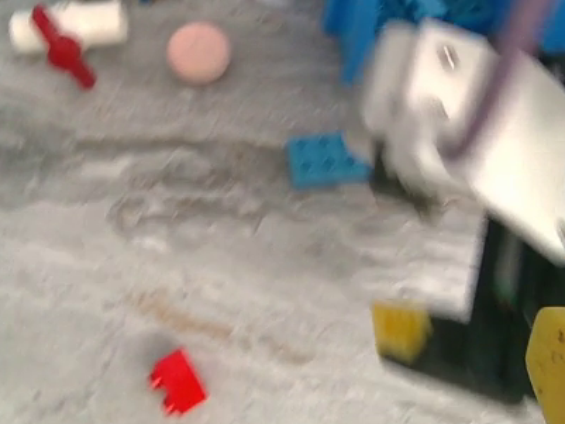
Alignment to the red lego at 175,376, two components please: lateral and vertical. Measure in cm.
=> 4.3 cm left and 18.7 cm down
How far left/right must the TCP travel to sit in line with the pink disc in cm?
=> 4.2 cm left
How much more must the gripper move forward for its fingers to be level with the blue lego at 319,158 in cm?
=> 27.3 cm
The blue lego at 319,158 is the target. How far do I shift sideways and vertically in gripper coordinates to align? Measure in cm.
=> 4.6 cm right and 11.3 cm down
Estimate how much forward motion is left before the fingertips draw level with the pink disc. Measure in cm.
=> 33.6 cm
